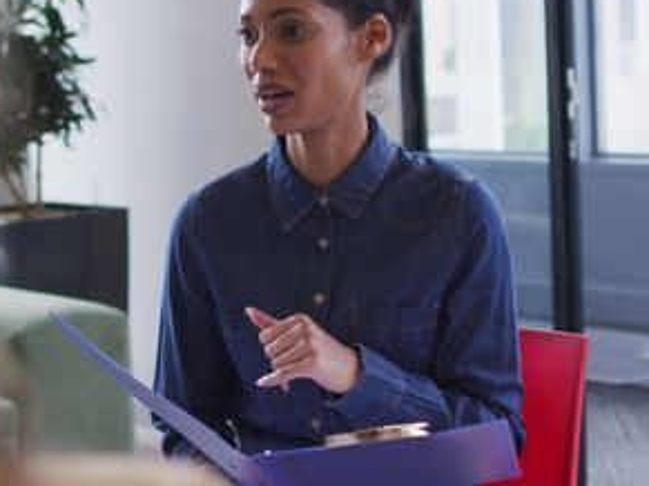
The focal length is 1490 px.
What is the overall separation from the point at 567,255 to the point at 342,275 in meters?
1.85

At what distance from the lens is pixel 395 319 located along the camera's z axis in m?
1.85

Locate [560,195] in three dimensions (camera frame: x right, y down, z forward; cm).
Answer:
(57, -12, 361)

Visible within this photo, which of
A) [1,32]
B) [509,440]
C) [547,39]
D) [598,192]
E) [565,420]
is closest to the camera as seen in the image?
[509,440]

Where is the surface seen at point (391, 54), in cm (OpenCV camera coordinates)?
(9, -27, 210)

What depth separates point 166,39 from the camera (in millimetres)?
4474

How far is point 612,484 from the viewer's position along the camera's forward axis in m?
4.13

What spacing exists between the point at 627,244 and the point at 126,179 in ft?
6.00

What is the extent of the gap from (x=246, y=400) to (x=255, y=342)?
0.33ft

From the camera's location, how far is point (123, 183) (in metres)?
4.77

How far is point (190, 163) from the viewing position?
446cm

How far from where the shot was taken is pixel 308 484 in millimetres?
1504

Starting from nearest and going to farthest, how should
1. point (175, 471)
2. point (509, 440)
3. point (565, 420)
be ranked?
point (175, 471) → point (509, 440) → point (565, 420)

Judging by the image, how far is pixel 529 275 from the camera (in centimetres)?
375

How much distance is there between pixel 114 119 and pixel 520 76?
1.56 metres

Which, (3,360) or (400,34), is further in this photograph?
(400,34)

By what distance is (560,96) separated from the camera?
11.7 feet

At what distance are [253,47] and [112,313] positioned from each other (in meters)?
1.71

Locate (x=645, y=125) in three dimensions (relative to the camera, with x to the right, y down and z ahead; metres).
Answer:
(1.16, -0.42, 5.41)

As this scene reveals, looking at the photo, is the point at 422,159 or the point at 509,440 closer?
the point at 509,440

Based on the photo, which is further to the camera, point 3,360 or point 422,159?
point 422,159

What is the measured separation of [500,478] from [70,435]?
213 centimetres

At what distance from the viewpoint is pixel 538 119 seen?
3.68 meters
